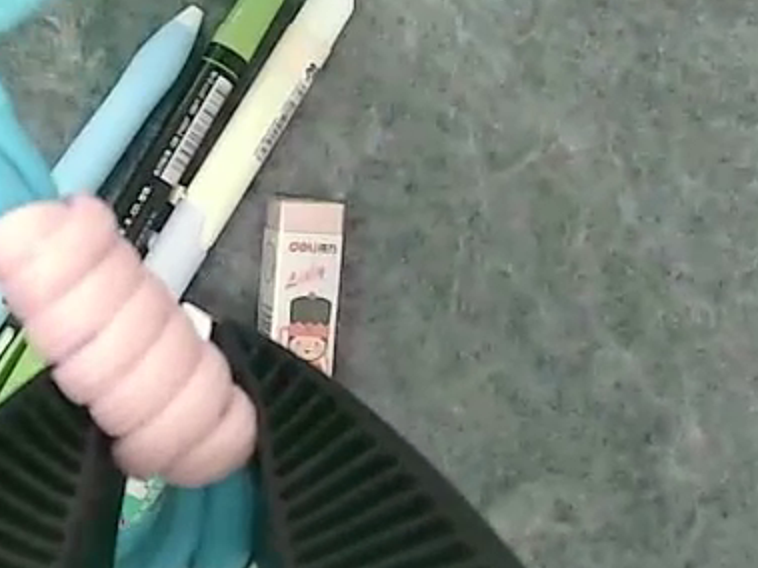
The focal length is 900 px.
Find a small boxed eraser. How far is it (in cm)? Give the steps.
Position in the image: (303, 279)
Edges: (261, 282), (338, 288)
Apparent size = √((338 - 261)² + (288 - 282)²) = 77 px
Actual size ≈ 1.9 cm
Distance from the camera = focal length · actual size / apparent size = 900 · 1.9 / 77 = 22.2 cm
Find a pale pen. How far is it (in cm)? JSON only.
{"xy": [273, 103], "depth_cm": 21.2}
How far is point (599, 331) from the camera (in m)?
0.24
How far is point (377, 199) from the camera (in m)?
0.23
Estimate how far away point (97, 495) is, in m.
0.10
